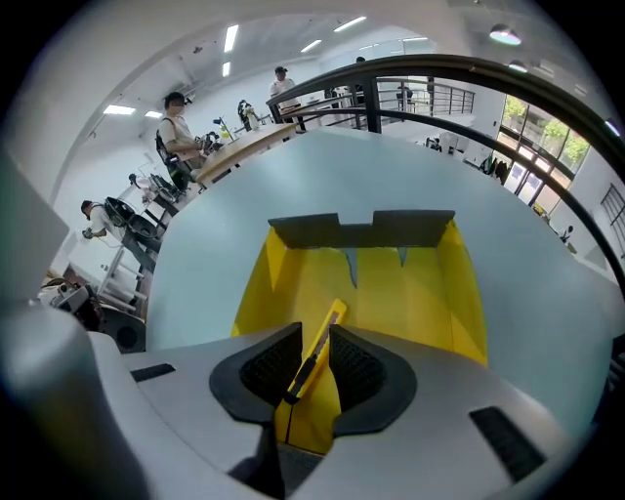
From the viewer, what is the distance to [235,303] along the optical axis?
6.99 inches

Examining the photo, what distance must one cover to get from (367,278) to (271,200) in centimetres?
24.5

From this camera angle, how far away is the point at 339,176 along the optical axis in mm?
284

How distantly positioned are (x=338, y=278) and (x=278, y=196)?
0.223 meters

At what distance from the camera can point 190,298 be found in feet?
0.671

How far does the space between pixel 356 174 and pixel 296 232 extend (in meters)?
0.200

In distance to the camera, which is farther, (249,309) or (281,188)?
(281,188)

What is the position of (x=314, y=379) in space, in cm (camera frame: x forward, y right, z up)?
(10.8, 0.2, -11.5)

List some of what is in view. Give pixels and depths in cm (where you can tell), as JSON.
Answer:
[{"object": "yellow-and-black utility knife", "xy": [312, 363], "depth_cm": 11.1}, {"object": "railing", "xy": [419, 83]}, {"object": "yellow open box", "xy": [455, 284]}]

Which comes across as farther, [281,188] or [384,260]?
[281,188]

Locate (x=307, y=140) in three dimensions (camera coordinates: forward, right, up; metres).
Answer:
(0.496, -0.023, 0.430)

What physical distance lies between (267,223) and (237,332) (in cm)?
18.8

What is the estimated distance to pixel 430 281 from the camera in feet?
0.408

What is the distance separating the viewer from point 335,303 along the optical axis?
0.446 ft

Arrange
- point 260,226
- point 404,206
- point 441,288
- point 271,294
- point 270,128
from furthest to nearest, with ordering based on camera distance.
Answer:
point 270,128, point 260,226, point 404,206, point 271,294, point 441,288

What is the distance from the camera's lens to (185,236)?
1.112ft

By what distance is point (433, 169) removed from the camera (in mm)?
231

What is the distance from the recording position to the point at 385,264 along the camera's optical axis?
0.150 meters
